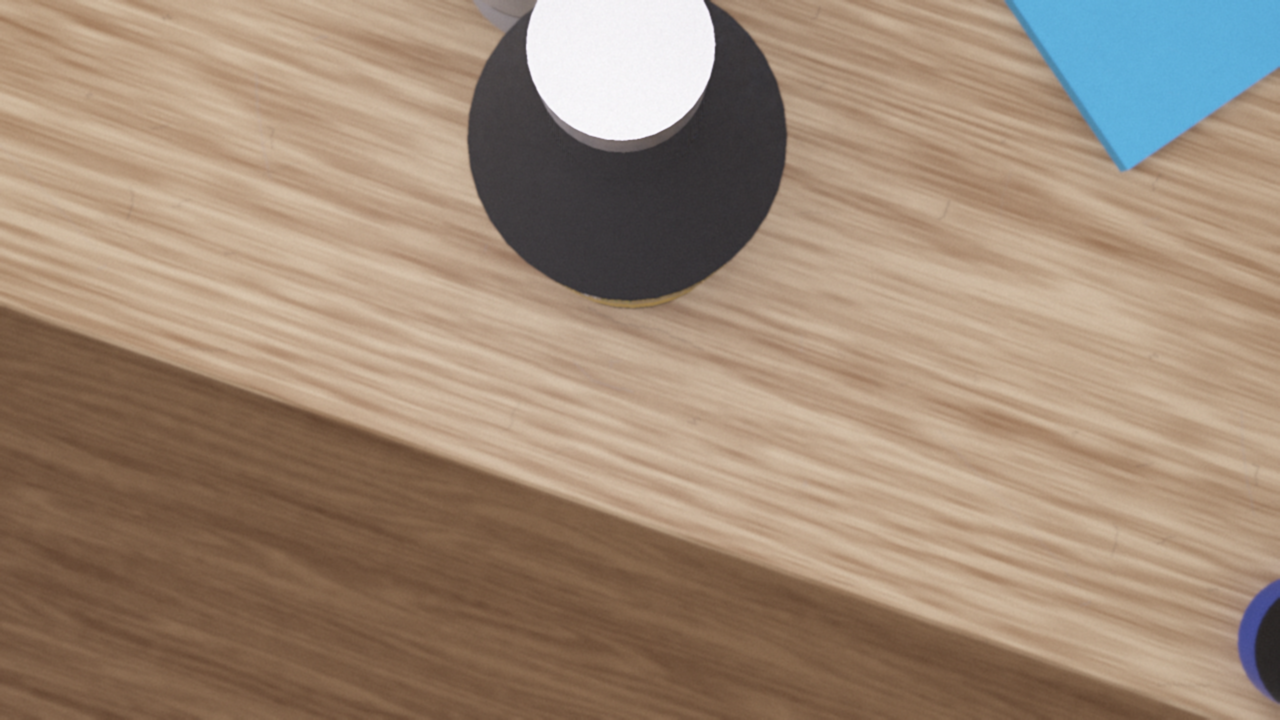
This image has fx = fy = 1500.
depth of the bottle near (627, 144)
Answer in cm. A rough figure will do.
Answer:
25
Tell me how far it is between the bottle near (627, 144) and the spot at (1217, 19). Answer in cm. A rough figure will do.
Answer:
36
Answer this for the image: the spot at (1153, 151) closer to the camera than the spot at (714, 30)?
Answer:
No.
Find the distance between the spot at (1125, 77) and the spot at (1153, 151). Answer in cm. A rough figure will do.
Answer:
3
